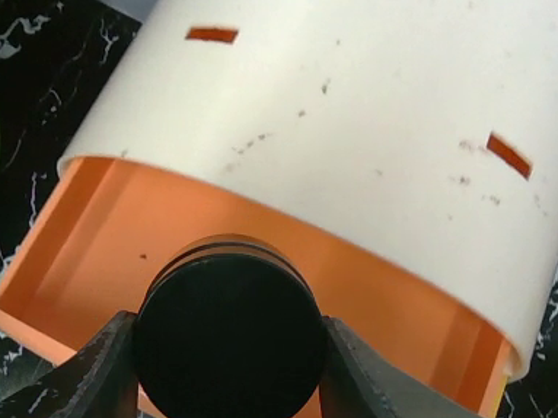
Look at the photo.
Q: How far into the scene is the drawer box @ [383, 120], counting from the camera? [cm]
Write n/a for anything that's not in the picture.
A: 19.4
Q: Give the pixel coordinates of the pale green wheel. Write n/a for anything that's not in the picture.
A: n/a
